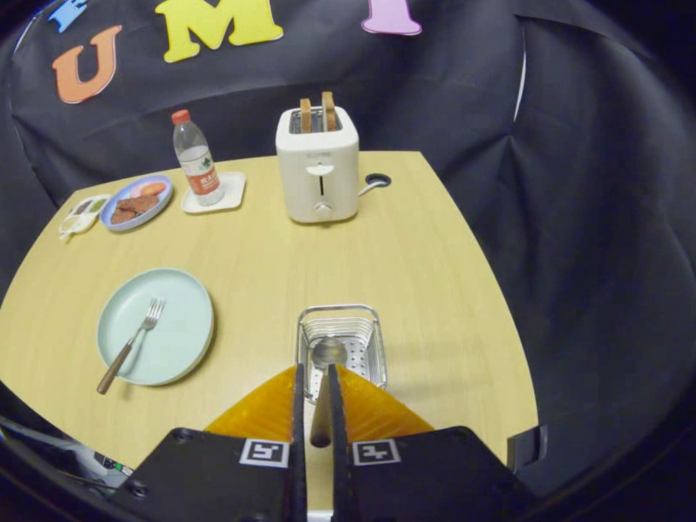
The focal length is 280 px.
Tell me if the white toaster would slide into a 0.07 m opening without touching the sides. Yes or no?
No
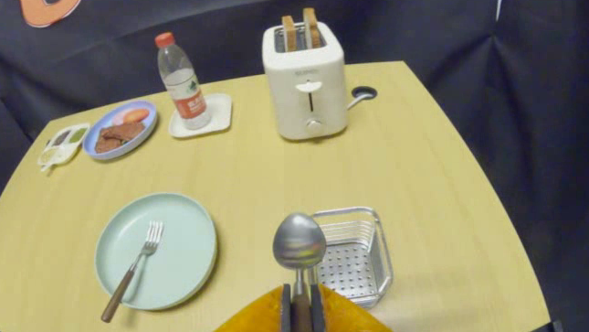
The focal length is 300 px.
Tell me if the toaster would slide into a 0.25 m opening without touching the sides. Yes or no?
Yes
